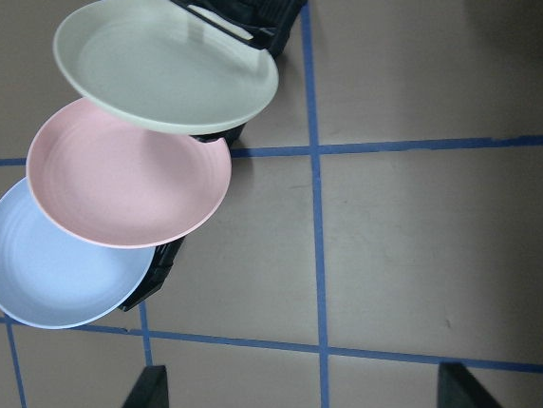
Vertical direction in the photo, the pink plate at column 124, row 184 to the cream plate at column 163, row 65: up.
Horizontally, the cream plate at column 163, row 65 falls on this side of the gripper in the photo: left
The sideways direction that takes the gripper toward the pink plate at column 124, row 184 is left.
